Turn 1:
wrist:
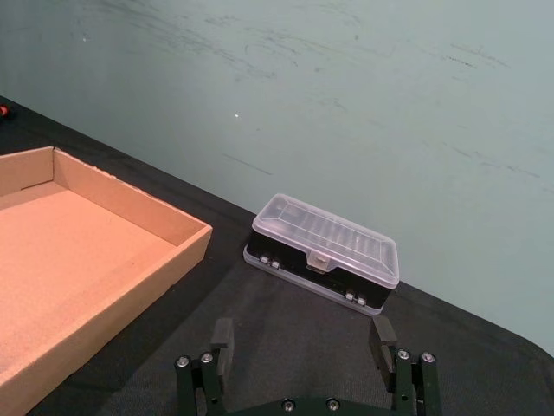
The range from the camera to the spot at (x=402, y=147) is 61.7 cm.
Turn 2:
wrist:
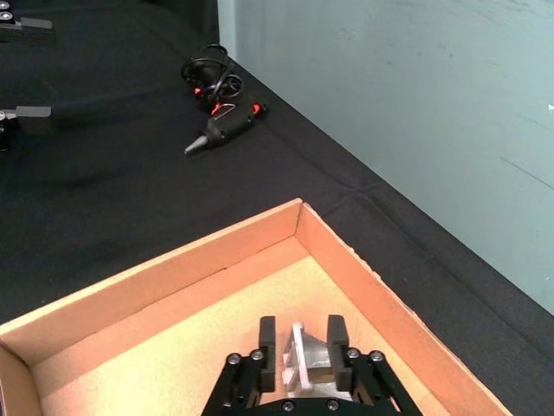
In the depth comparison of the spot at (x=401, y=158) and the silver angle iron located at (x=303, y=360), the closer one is the silver angle iron located at (x=303, y=360).
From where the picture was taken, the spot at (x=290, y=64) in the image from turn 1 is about 63.2 cm away.
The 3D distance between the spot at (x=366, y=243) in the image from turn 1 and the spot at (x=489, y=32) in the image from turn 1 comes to 40.9 cm.
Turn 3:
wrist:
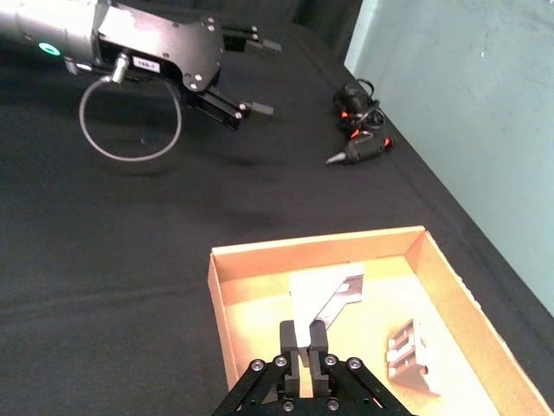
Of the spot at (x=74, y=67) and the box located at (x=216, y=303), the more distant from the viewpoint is the spot at (x=74, y=67).
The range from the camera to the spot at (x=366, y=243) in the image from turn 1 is 37.4 cm.
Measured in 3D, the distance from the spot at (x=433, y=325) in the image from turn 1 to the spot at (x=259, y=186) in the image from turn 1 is 46.6 cm.
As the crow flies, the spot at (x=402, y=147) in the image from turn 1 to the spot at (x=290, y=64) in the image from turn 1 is 25.7 cm.
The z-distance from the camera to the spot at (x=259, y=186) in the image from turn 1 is 74.4 cm.
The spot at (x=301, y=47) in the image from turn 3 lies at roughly 63.9 cm from the camera.
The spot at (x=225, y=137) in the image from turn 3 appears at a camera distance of 40.0 cm.
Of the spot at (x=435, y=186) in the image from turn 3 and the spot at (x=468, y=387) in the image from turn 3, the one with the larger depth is the spot at (x=435, y=186) in the image from turn 3.
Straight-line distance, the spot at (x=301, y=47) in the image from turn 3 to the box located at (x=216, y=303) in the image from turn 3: 54.8 cm.
